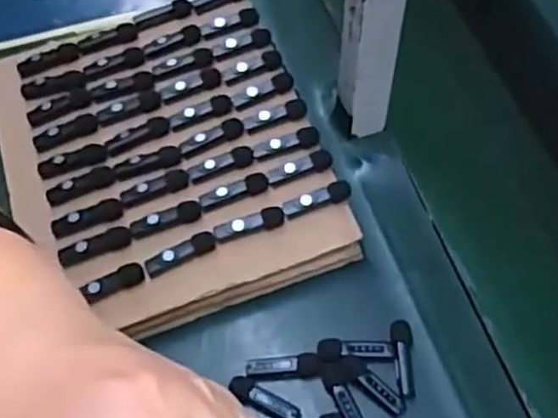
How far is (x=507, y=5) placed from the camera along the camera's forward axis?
31.70 inches

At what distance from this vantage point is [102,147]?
67.5cm

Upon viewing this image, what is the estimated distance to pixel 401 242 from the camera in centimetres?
66.4

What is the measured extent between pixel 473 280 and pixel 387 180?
0.13m

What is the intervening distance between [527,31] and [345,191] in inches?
13.32

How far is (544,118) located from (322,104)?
263 millimetres

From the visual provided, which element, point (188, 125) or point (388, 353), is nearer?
point (388, 353)

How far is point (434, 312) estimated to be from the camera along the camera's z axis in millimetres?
634

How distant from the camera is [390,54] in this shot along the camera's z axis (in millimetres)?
636

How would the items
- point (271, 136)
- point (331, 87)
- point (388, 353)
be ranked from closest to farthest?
point (388, 353)
point (271, 136)
point (331, 87)

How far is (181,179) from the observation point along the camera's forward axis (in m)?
0.65

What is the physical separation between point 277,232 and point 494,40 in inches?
15.74

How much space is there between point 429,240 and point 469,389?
0.14 m

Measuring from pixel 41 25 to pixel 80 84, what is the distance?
0.19m

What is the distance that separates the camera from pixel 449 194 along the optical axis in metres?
0.68

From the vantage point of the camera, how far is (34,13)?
0.87 m

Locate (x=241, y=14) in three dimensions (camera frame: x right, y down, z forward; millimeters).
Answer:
(-39, -212, 740)

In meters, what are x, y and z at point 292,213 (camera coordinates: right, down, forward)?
(0.013, 0.004, 0.623)

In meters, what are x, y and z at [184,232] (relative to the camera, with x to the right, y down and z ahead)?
(-0.086, 0.021, 0.630)

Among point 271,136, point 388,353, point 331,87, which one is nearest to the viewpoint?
point 388,353

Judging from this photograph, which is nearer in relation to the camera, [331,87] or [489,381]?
[489,381]

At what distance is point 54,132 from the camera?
2.272ft

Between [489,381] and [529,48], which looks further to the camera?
[529,48]
